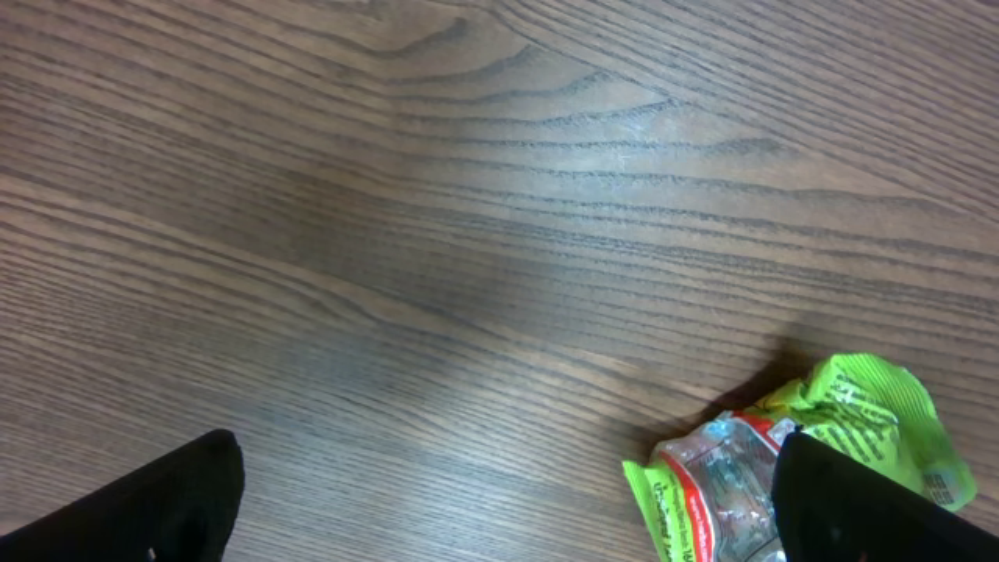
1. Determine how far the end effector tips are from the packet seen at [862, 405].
roughly 19.5 cm
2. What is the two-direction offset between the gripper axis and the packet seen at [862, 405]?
15.4 cm right, 6.9 cm down
